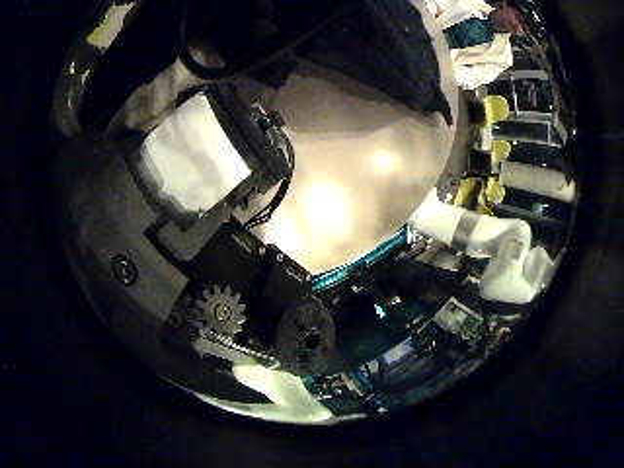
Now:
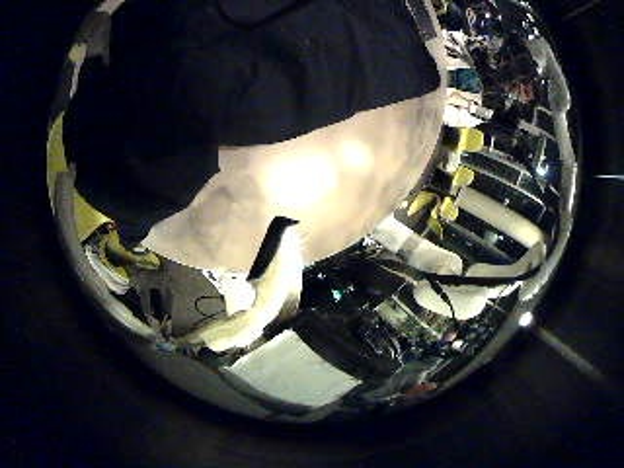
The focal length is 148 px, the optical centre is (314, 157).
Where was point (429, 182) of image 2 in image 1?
[469, 167]
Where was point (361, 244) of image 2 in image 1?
[405, 242]
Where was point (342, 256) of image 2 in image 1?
[384, 262]
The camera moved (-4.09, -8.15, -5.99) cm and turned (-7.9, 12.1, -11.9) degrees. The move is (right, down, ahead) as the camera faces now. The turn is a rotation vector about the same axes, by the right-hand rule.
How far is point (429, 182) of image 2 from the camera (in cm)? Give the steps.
Match in image 1: (469, 167)
Lens distortion: too large to triangulate
Estimated depth ≈ 243.6 cm
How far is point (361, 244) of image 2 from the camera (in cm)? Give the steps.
Match in image 1: (405, 242)
Lens distortion: too large to triangulate
Estimated depth ≈ 45.3 cm
